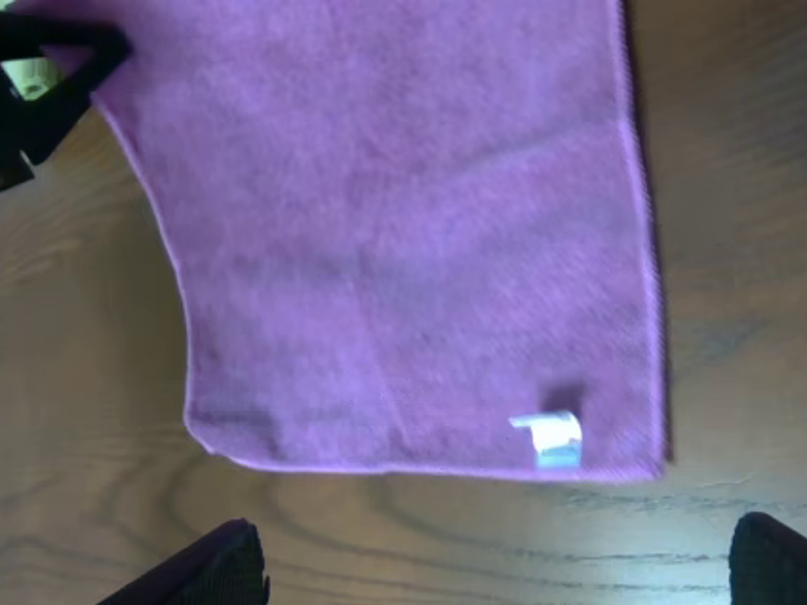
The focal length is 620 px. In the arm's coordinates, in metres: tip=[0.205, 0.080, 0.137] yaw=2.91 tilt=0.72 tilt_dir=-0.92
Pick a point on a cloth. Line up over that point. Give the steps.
Cloth: pixel (383, 143)
Spot straight below the gripper: (726, 438)
Error right in the picture ~ -0.166 m
Error up in the picture ~ 0.134 m
Picture right, in the arm's axes = (cos(yaw), sin(yaw)) = (cos(2.91), sin(2.91)) = (-0.973, 0.230)
Picture up, in the arm's axes = (-sin(yaw), cos(yaw)) = (-0.230, -0.973)
Move = error right * picture right + error up * picture up = -0.166 * (-0.973, 0.230) + 0.134 * (-0.230, -0.973) = (0.131, -0.169) m
Target = tip + move = (0.205, 0.080) + (0.131, -0.169) = (0.336, -0.089) m
Distance to move = sqrt(0.131**2 + (-0.169)**2) = 0.214 m
Lined up already (within 0.02 m)? 0.214 >= 0.02, so no
